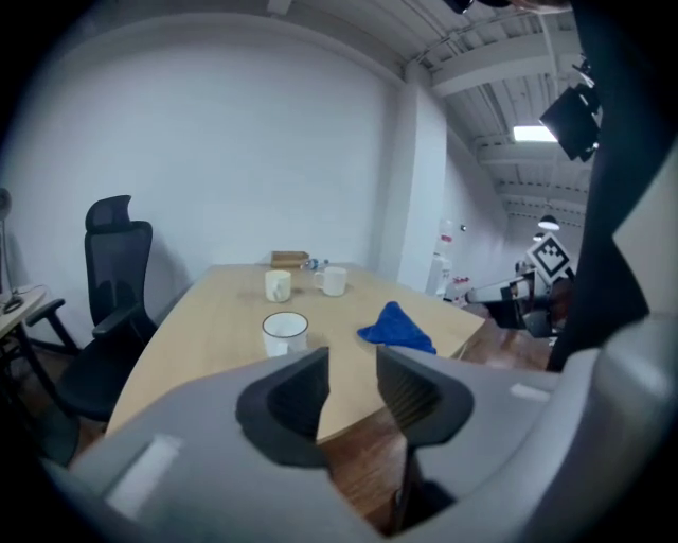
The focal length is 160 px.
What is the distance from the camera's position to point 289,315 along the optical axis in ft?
0.909

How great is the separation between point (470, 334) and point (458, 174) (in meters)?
2.588

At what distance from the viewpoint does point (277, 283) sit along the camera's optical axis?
477mm

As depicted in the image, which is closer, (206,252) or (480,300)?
(480,300)

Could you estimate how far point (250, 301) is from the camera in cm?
48.2

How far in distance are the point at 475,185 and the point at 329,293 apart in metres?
3.332

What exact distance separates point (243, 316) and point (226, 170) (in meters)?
0.865

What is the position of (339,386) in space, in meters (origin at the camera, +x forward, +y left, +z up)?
(0.239, 0.006, -0.200)

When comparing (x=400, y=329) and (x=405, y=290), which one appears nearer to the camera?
(x=400, y=329)

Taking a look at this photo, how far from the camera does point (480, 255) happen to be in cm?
287.7

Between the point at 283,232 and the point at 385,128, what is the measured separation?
1.248 m

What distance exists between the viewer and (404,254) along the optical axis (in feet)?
4.033

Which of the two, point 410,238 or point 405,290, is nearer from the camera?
point 405,290

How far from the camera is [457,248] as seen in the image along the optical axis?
7.420ft

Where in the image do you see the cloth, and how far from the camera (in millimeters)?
[395,327], 365 millimeters

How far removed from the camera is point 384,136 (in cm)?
111.3

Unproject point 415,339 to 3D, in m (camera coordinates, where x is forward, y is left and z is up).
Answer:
(0.329, -0.166, -0.159)

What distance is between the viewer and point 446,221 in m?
1.565
